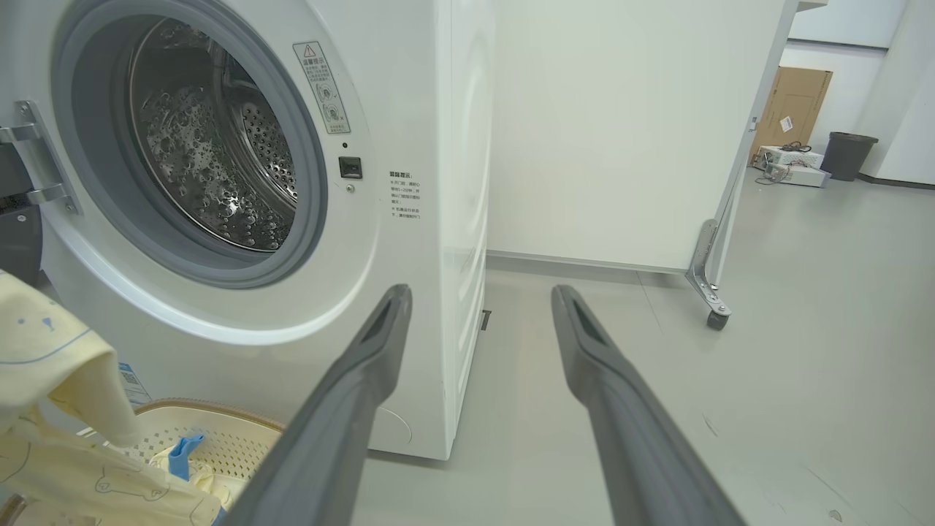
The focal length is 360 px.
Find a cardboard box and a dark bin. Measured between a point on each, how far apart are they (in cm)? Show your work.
Cardboard box: pixel (790, 109), depth ≈ 223.9 cm
Dark bin: pixel (848, 153), depth ≈ 207.7 cm
Offset in the image plane ≈ 40.8 cm
Depth offset = 223.9 - 207.7 = 16.2 cm
Straight-line distance = √(offset in the image plane² + depth offset²) = √(40.8² + 16.2²) = 43.9 cm
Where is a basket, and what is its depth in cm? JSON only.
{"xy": [240, 439], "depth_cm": 48.7}
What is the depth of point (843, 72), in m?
2.141
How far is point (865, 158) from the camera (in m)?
2.070
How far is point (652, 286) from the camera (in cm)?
105.3
